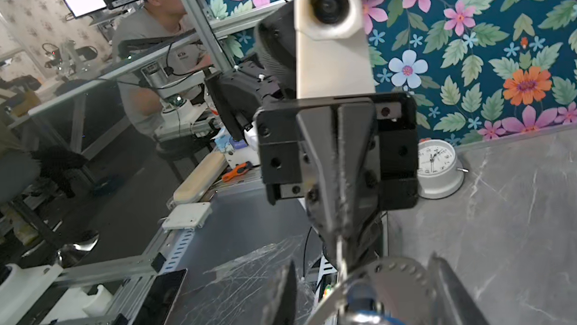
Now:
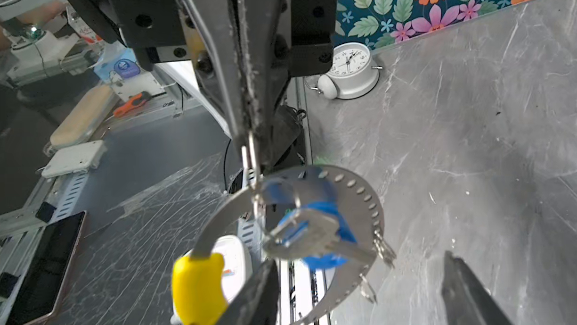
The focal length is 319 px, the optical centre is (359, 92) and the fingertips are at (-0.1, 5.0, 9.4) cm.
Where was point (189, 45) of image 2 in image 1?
[304, 181]
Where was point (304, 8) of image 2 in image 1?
[390, 147]
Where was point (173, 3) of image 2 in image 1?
[296, 146]
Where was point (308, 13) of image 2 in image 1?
[394, 151]
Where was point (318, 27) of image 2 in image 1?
[403, 164]
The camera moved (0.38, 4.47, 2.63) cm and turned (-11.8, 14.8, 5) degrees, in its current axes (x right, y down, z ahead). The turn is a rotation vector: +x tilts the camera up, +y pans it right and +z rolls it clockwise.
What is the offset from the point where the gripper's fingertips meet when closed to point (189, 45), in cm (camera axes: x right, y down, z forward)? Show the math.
Match in image 1: (304, 181)
Lens distortion: small, but non-square pixels can throw off triangulation
Depth by eye: about 14.5 cm
Right of the camera: about -7.8 cm
Down from the camera: about -2.0 cm
Offset = (right, down, depth) - fingertips = (-7.8, -2.0, 14.5) - (-0.1, 5.0, 9.4) = (-7.7, -7.0, 5.1) cm
Is that point where the fingertips would close? no
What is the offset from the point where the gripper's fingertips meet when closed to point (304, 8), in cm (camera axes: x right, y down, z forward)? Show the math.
Match in image 1: (390, 147)
Lens distortion: small, but non-square pixels can throw off triangulation
Depth by eye: about 16.5 cm
Right of the camera: about -2.9 cm
Down from the camera: about -4.1 cm
Offset = (right, down, depth) - fingertips = (-2.9, -4.1, 16.5) - (-0.1, 5.0, 9.4) = (-2.8, -9.1, 7.1) cm
Is that point where the fingertips would close? no
